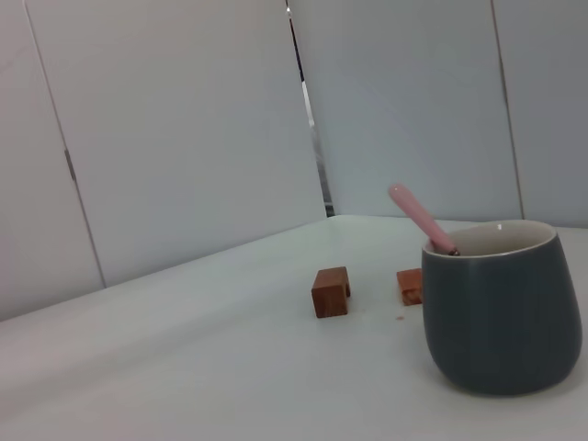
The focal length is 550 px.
Input: If you measured from the camera, would the spot at pixel (163, 333) or the spot at pixel (502, 196) be closer?
Output: The spot at pixel (163, 333).
Input: depth of the spot at pixel (231, 214)
I need it in cm.
Output: Roughly 93.2 cm.
Input: Guess how far the spot at pixel (464, 223) is from the lens. I need it in cm.
Output: Roughly 77.1 cm.
Input: For the spot at pixel (145, 155) and the spot at pixel (442, 373), which is farther from the camera?
Output: The spot at pixel (145, 155).
Input: Range to the spot at pixel (483, 321)? I need it in cm.
Output: Roughly 31.8 cm.
